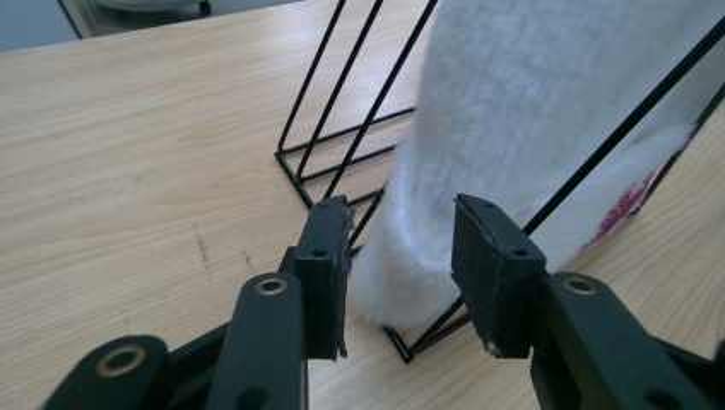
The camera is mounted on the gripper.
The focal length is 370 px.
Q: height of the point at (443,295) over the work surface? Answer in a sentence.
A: It's 1.3 inches up.
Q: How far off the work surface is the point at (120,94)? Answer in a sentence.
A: It's 0.0 inches up.
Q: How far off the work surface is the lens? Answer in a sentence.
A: The camera is at 7.3 inches.
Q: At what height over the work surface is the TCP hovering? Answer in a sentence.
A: The tips are 3.6 inches up.
